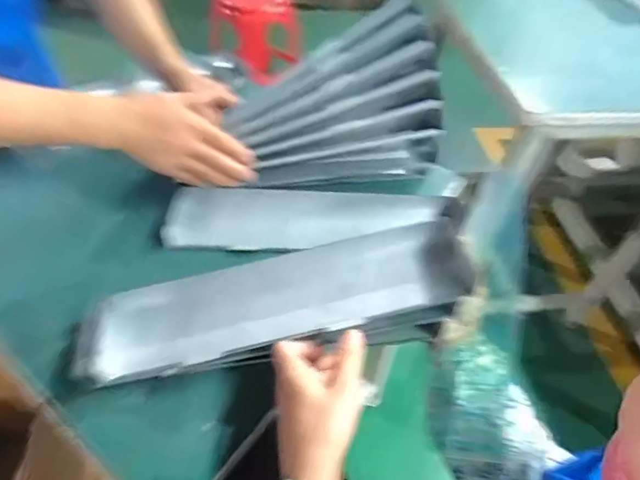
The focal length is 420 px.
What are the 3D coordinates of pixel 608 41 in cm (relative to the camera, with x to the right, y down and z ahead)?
(63.4, -43.6, 91.4)

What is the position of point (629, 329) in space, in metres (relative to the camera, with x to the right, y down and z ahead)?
(0.897, 0.259, 1.203)

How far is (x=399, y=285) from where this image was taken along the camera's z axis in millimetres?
386

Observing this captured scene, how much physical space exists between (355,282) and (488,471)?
8.21 inches

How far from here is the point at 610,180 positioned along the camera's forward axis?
160.4cm

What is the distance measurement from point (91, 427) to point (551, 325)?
1318mm

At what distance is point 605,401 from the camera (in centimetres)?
120.7

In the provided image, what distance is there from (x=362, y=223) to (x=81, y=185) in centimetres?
32.8

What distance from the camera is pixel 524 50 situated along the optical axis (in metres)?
0.887

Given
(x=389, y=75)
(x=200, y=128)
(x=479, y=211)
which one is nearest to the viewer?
(x=200, y=128)

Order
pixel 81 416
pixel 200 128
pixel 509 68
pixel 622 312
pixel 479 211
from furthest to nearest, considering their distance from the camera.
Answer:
pixel 479 211 > pixel 622 312 > pixel 509 68 > pixel 200 128 > pixel 81 416

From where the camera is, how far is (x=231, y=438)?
1.150 ft

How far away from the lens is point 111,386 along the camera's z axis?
36.0 cm

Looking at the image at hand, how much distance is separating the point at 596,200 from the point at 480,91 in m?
0.784

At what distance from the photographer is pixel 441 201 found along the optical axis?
0.508 meters

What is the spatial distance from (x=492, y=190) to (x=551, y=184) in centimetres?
21.4

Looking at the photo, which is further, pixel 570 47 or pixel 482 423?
pixel 570 47

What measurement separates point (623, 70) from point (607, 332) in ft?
2.446

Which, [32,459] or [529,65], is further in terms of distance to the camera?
[529,65]

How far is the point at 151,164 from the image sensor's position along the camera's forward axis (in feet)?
1.437

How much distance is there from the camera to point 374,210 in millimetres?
507

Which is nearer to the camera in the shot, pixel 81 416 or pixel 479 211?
pixel 81 416

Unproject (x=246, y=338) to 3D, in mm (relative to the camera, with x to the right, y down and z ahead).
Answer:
(-63, 86, 369)
